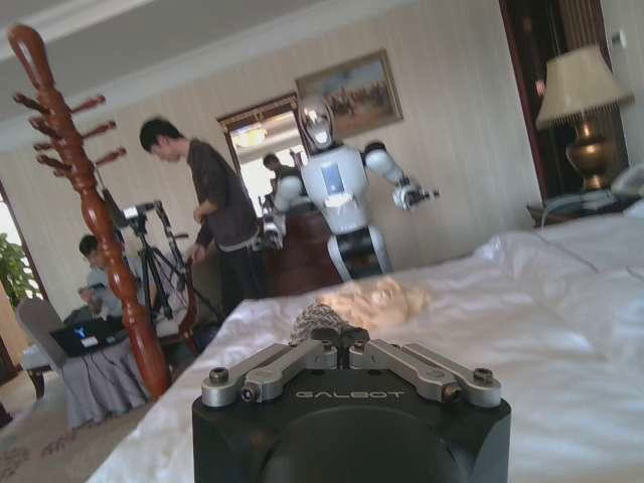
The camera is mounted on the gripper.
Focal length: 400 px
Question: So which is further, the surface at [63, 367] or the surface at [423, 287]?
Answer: the surface at [63, 367]

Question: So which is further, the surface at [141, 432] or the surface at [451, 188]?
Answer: the surface at [451, 188]

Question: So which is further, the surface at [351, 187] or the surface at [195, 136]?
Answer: the surface at [195, 136]

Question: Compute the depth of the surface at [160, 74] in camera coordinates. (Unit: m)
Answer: 3.57 meters

